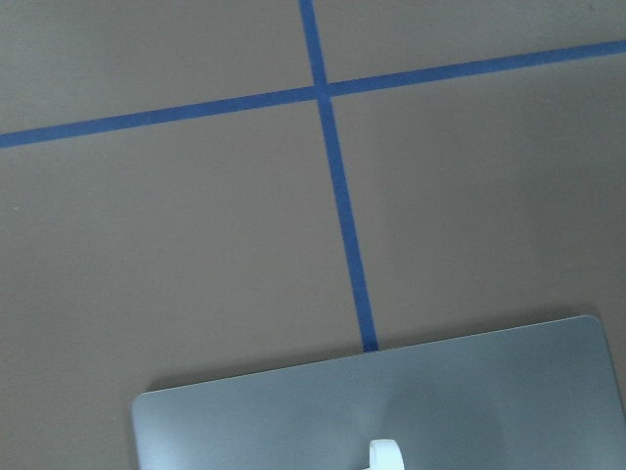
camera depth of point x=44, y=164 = 314 mm
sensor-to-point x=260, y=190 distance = 314 mm
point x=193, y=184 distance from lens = 314 mm
